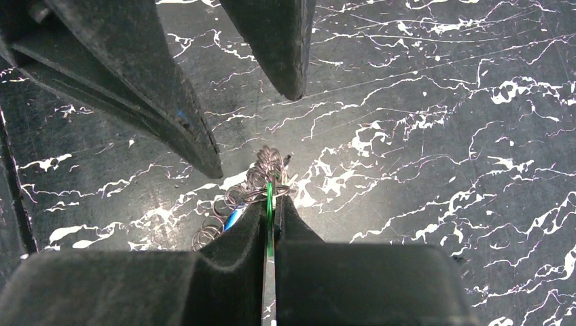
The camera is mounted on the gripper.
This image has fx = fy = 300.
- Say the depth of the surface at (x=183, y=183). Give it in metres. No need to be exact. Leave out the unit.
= 0.28
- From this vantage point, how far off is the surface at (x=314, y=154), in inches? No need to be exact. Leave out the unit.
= 12
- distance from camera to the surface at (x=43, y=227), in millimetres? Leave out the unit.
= 254
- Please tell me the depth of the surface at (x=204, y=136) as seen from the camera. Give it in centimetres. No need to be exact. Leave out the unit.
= 11
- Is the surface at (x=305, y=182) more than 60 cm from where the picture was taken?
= No.
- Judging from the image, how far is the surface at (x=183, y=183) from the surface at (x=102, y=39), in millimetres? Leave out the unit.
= 231
